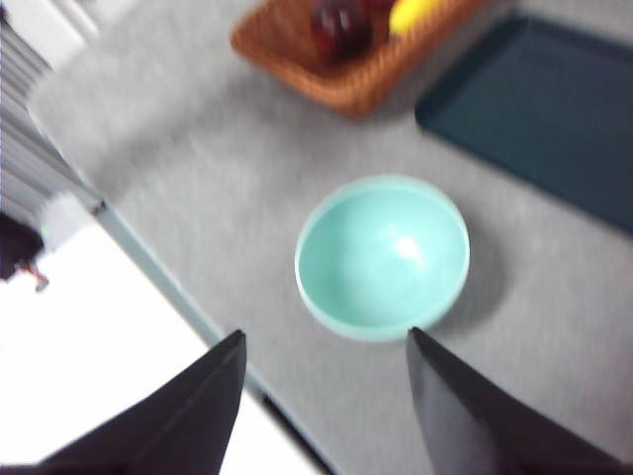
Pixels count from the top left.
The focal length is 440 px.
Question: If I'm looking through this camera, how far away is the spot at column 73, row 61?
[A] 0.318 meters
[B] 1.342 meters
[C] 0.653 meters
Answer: C

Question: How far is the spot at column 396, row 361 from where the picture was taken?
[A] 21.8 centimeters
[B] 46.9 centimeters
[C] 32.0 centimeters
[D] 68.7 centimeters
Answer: C

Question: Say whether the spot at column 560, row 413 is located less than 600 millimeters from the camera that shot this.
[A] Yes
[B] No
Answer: A

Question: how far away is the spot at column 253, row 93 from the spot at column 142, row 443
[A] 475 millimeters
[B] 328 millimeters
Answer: A

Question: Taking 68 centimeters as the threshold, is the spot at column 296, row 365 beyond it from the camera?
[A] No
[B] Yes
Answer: A

